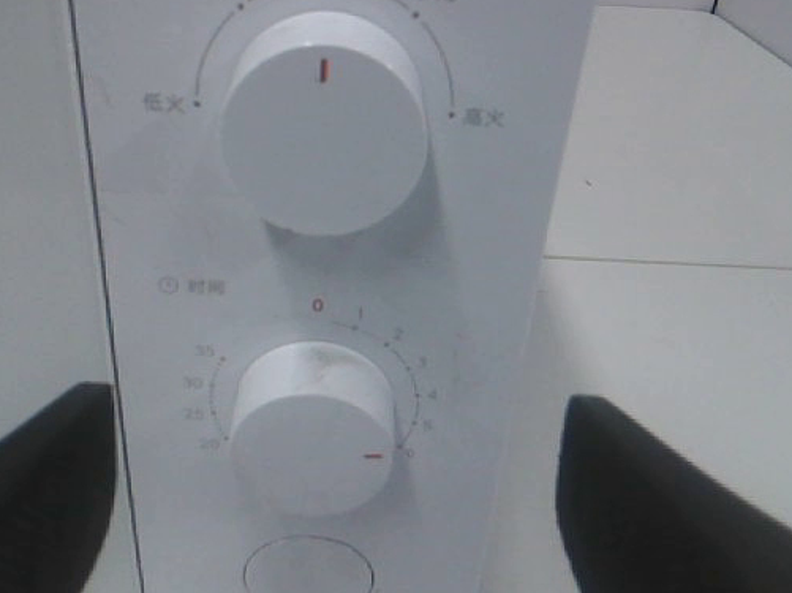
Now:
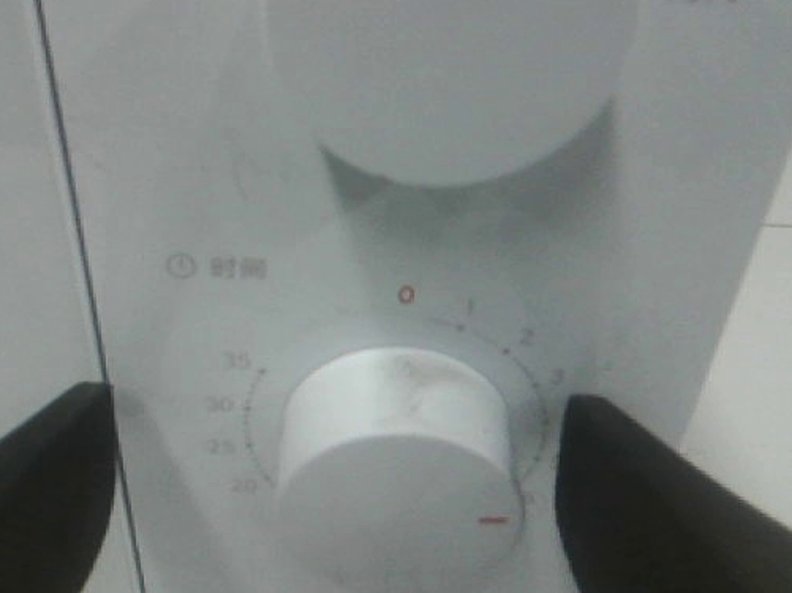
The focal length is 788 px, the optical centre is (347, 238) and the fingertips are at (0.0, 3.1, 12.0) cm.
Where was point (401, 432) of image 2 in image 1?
[309, 393]
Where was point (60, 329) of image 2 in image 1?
[86, 329]
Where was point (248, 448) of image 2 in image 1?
[213, 415]
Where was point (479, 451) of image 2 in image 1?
[361, 406]
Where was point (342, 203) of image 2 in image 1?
[273, 244]
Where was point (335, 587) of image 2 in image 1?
[275, 524]
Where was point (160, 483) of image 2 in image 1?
[150, 442]
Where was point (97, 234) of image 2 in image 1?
[114, 264]
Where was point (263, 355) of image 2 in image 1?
[223, 347]
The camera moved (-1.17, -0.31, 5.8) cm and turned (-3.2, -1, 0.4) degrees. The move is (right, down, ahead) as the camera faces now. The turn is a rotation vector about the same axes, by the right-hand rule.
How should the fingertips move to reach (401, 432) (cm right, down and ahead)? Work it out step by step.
In image 1: (309, 393)
Lens distortion: small
Corrected for the turn = (309, 393) rotated by (3.2, 1, -0.4) degrees = (324, 348)
Parallax in y = 348 - 432 = -84 px
Pixels from centre = 348 - 238 = 110 px
Depth = (focal length × move down - pixels from centre × move ahead) / parallax = (788 × (-0.31) - 110 × 5.8) / (-84) = (-244.28 - 638) / (-84) = -882.28 / (-84) = 10.5 cm
Right of the camera = (x - centre x) × depth / focal length = (401 - 347) × 10.5 / 788 = 0.7 cm
Down from the camera = (y - centre y) × depth / focal length = (432 - 238) × 10.5 / 788 = 2.6 cm
Offset = (right, down, depth) - fingertips = (0.7, 2.6, 10.5) - (0.0, 3.1, 12.0) = (0.7, -0.5, -1.5) cm
Would closing now pinch that exact spot? maybe
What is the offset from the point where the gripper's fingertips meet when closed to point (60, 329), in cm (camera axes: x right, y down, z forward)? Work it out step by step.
In image 1: (86, 329)
Lens distortion: small
Corrected for the turn = (86, 329) rotated by (3.2, 1, -0.4) degrees = (103, 286)
Parallax in x = 103 - 60 = 43 px
Pixels from centre = 103 - 347 = -244 px
Depth = (focal length × move right - pixels from centre × move ahead) / parallax = (788 × (-1.17) - (-244) × 5.8) / 43 = (-921.96 - (-1415.2)) / 43 = 493.24 / 43 = 11.5 cm
Right of the camera = (x - centre x) × depth / focal length = (60 - 347) × 11.5 / 788 = -4.2 cm
Down from the camera = (y - centre y) × depth / focal length = (329 - 238) × 11.5 / 788 = 1.3 cm
Offset = (right, down, depth) - fingertips = (-4.2, 1.3, 11.5) - (0.0, 3.1, 12.0) = (-4.2, -1.8, -0.5) cm
Would closing now pinch that exact spot? maybe
